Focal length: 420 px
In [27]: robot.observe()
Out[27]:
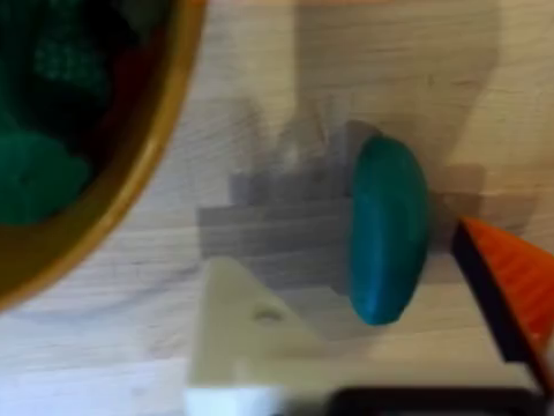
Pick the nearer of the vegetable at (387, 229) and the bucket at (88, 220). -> The bucket.
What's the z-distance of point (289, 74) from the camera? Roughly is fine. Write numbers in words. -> Fifteen centimetres.
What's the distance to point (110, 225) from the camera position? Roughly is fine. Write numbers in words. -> Six centimetres.
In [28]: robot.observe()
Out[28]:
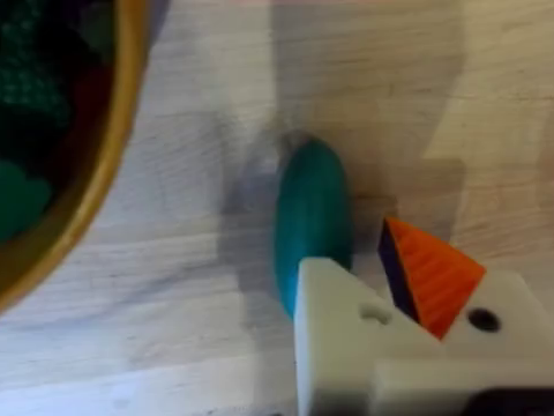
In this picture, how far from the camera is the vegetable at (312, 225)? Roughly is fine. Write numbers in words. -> Seventeen centimetres.
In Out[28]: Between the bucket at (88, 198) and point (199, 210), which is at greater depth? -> Point (199, 210).
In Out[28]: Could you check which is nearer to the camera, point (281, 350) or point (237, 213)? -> Point (237, 213).
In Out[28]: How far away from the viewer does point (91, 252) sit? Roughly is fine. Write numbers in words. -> Eighteen centimetres.
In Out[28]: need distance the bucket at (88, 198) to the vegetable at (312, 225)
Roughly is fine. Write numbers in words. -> Twelve centimetres.
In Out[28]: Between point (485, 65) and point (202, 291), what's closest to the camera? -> Point (485, 65).
